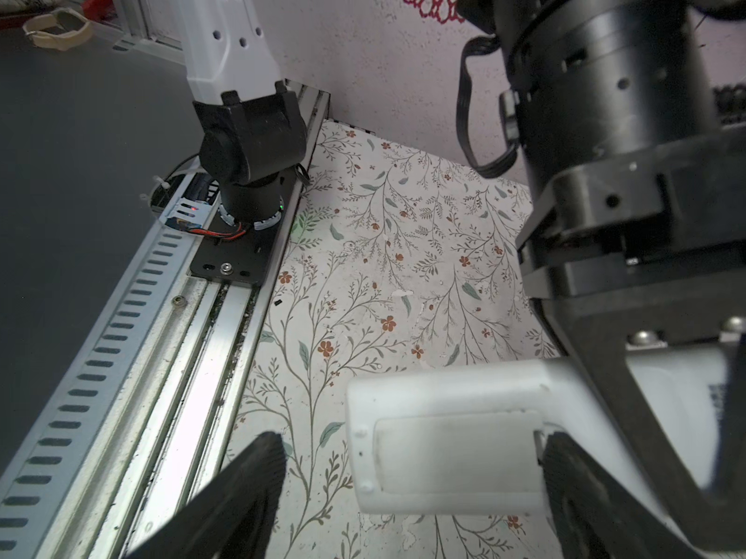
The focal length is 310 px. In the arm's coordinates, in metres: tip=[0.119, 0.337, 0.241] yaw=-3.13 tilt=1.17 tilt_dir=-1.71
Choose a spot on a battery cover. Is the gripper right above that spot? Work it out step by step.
Battery cover: pixel (455, 451)
Spot straight below the gripper: (390, 463)
Error right in the image ≈ 0.019 m
Error up in the image ≈ 0.003 m
Image right, in the arm's axes = (cos(yaw), sin(yaw)) = (cos(-3.13), sin(-3.13)) = (-1.000, -0.012)
Image up, in the arm's axes = (-sin(yaw), cos(yaw)) = (0.012, -1.000)
Move = error right * image right + error up * image up = 0.019 * (-1.000, -0.012) + 0.003 * (0.012, -1.000) = (-0.019, -0.003) m
Goal = tip + move = (0.119, 0.337) + (-0.019, -0.003) = (0.100, 0.334) m
Length of the move = sqrt((-0.019)^2 + (-0.003)^2) = 0.019 m
Lined up (within 0.02 m)? 0.019 < 0.02, so yes
